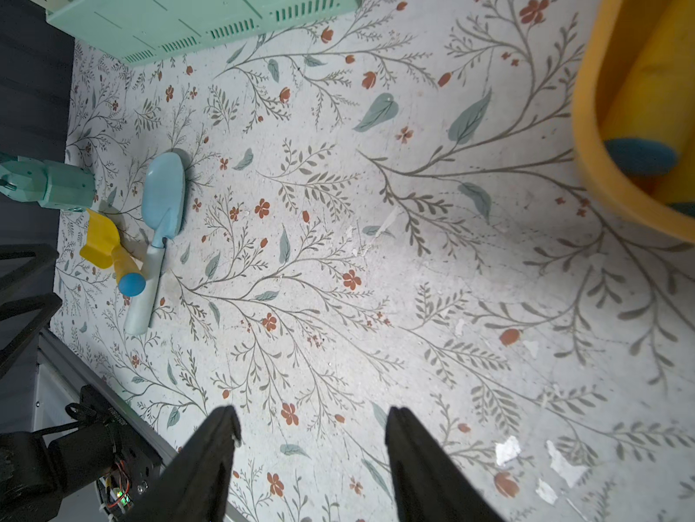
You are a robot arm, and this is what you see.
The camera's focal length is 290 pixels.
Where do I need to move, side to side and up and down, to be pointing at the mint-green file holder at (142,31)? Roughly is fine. Left 7 inches / up 6 inches.
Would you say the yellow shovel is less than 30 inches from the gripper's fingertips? Yep.
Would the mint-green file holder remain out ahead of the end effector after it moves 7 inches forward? Yep.
